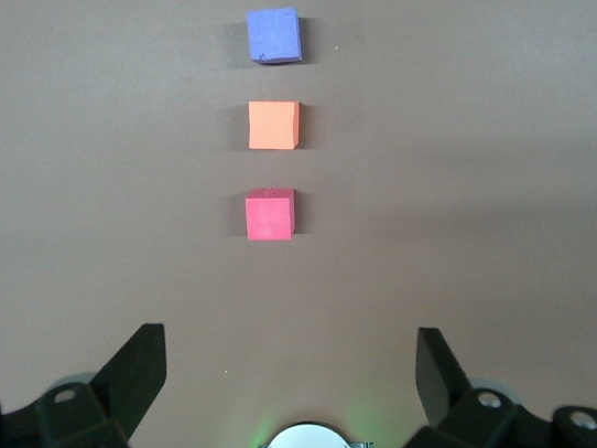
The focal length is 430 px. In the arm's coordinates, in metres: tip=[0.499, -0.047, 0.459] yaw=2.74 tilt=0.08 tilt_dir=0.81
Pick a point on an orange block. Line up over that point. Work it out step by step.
Orange block: at (272, 118)
Going straight down, the gripper lands at: (321, 179)
Error right in the picture ≈ -0.059 m
Error up in the picture ≈ 0.089 m
Picture right, in the arm's axes = (cos(yaw), sin(yaw)) = (cos(2.74), sin(2.74)) = (-0.920, 0.391)
Picture up, in the arm's axes = (-sin(yaw), cos(yaw)) = (-0.391, -0.920)
Move = error right × picture right + error up × picture up = -0.059 × (-0.920, 0.391) + 0.089 × (-0.391, -0.920) = (0.019, -0.105) m
Goal = tip + move = (0.499, -0.047) + (0.019, -0.105) = (0.518, -0.152) m
Distance to move = √(0.019² + (-0.105)²) = 0.107 m
Already lined up (within 0.02 m)? 0.107 ≥ 0.02, so no
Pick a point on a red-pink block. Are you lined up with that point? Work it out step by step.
Red-pink block: at (269, 206)
Going straight down, the gripper lands at: (321, 179)
Error right in the picture ≈ -0.069 m
Error up in the picture ≈ -0.027 m
Picture right, in the arm's axes = (cos(yaw), sin(yaw)) = (cos(2.74), sin(2.74)) = (-0.920, 0.391)
Picture up, in the arm's axes = (-sin(yaw), cos(yaw)) = (-0.391, -0.920)
Move = error right × picture right + error up × picture up = -0.069 × (-0.920, 0.391) + (-0.027) × (-0.391, -0.920) = (0.074, -0.002) m
Goal = tip + move = (0.499, -0.047) + (0.074, -0.002) = (0.573, -0.049) m
Distance to move = √(0.074² + (-0.002)²) = 0.074 m
Lined up (within 0.02 m)? 0.074 ≥ 0.02, so no
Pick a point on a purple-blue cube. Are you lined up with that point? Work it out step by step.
Purple-blue cube: at (274, 31)
Going straight down, the gripper lands at: (321, 179)
Error right in the picture ≈ -0.053 m
Error up in the picture ≈ 0.196 m
Picture right, in the arm's axes = (cos(yaw), sin(yaw)) = (cos(2.74), sin(2.74)) = (-0.920, 0.391)
Picture up, in the arm's axes = (-sin(yaw), cos(yaw)) = (-0.391, -0.920)
Move = error right × picture right + error up × picture up = -0.053 × (-0.920, 0.391) + 0.196 × (-0.391, -0.920) = (-0.028, -0.201) m
Goal = tip + move = (0.499, -0.047) + (-0.028, -0.201) = (0.471, -0.248) m
Distance to move = √((-0.028)² + (-0.201)²) = 0.203 m
Lined up (within 0.02 m)? 0.203 ≥ 0.02, so no
